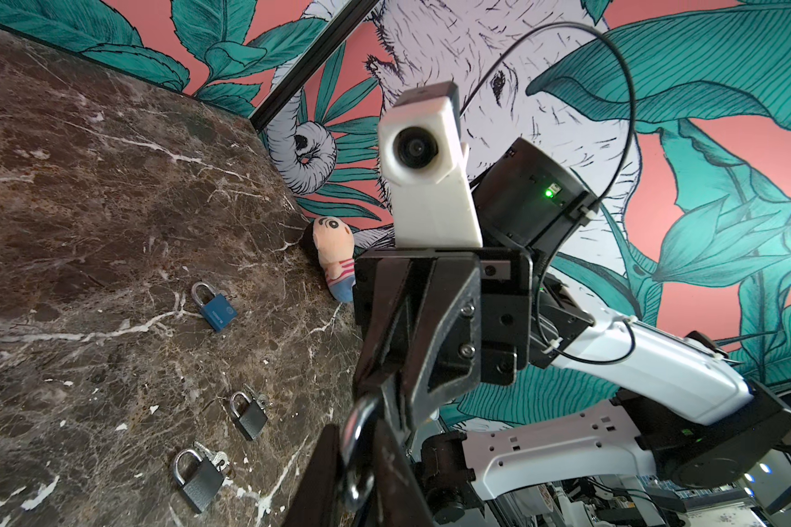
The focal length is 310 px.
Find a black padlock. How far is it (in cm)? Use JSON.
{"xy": [200, 489], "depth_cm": 28.0}
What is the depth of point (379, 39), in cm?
67.8
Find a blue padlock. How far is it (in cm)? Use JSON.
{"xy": [218, 311], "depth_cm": 38.8}
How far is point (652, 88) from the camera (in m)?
0.518
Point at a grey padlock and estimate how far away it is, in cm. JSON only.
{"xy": [251, 419], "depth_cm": 35.6}
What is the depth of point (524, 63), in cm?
58.2
